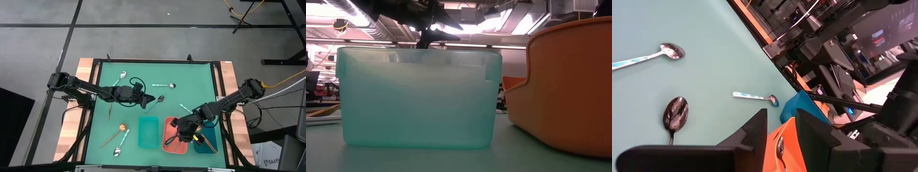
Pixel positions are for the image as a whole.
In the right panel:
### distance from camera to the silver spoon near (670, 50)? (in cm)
About 29.3 cm.

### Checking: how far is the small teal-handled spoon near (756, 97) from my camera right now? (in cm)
The depth is 41.0 cm.

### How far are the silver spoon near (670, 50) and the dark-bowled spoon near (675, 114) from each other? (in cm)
Straight line: 13.4 cm.

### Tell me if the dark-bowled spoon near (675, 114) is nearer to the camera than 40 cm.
Yes

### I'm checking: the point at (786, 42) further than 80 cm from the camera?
No

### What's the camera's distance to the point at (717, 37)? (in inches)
It's about 16.8 in away.

